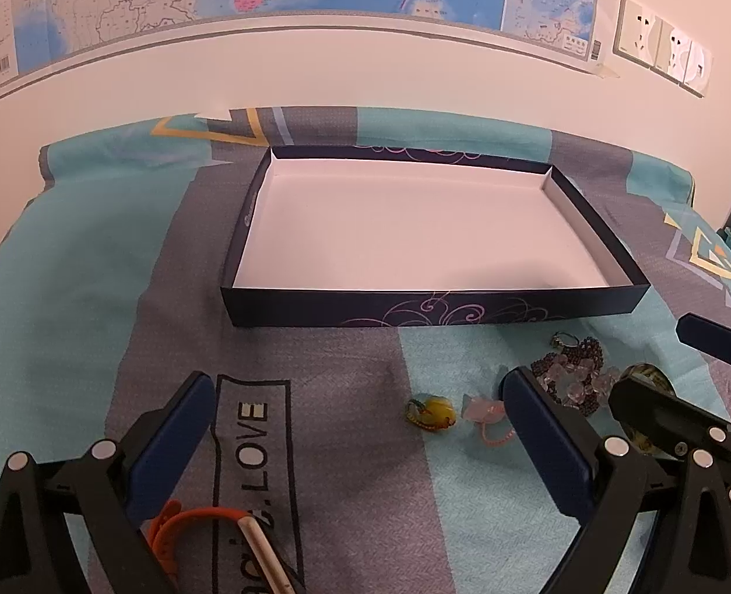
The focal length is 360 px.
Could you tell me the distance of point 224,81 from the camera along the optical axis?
32.6 centimetres

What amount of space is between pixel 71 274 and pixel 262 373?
192 millimetres

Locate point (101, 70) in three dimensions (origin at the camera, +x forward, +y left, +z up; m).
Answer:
(0.278, 0.320, 0.266)

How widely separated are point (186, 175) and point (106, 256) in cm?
13.0

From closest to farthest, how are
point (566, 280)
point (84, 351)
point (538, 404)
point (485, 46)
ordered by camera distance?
point (538, 404), point (84, 351), point (566, 280), point (485, 46)

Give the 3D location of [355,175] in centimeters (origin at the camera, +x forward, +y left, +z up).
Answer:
(32.8, 0.9, 11.6)

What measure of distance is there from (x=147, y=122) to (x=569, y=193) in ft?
1.581

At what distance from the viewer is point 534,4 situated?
0.904 ft

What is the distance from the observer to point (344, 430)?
0.167 metres

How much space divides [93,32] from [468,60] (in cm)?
45.5

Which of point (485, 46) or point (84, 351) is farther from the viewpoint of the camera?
point (485, 46)

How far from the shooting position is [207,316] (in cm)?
20.5

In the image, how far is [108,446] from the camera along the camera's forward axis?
6.4 cm

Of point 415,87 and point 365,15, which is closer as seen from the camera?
point 365,15

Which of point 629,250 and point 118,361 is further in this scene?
point 629,250

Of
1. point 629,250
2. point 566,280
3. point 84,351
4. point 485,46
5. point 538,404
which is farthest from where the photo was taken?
point 485,46

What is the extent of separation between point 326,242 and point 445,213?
0.110 m

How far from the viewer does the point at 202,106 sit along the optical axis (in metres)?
0.341

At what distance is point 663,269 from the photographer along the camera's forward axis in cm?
27.5

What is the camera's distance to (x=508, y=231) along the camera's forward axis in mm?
289

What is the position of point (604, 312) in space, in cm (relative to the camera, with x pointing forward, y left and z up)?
(22.4, -17.8, -1.4)

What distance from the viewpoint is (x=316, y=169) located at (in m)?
0.323

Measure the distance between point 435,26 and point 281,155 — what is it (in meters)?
0.224
